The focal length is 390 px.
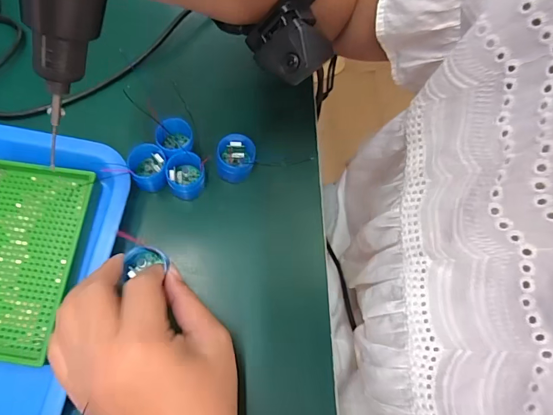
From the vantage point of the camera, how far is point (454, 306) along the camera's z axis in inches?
9.36

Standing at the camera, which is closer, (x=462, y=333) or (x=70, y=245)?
(x=462, y=333)

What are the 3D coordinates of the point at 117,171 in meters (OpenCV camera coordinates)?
(-0.120, -0.027, 0.276)

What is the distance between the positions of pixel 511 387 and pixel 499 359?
14 millimetres

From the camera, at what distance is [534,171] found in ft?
0.65

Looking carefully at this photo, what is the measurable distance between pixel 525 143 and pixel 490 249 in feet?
0.18

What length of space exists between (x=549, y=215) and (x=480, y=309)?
59 mm

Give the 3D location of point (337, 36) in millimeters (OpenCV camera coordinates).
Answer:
(46, -137, 316)

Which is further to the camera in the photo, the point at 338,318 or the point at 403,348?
the point at 338,318

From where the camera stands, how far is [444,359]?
0.23m

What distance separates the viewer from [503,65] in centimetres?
21.5

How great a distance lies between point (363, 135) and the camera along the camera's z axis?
2.443 feet

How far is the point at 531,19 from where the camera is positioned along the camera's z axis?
19.8cm

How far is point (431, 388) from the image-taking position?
9.12 inches

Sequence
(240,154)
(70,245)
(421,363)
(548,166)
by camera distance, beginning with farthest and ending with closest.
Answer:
(240,154) → (70,245) → (421,363) → (548,166)

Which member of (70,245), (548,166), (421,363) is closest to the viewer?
(548,166)

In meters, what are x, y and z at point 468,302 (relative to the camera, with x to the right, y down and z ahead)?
(0.101, 0.050, 0.234)

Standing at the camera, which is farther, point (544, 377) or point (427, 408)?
point (427, 408)

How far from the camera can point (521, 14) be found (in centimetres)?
19.8

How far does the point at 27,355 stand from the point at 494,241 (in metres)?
0.28

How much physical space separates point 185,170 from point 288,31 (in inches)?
5.29

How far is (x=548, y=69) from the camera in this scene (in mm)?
202

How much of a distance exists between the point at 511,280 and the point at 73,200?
281 mm
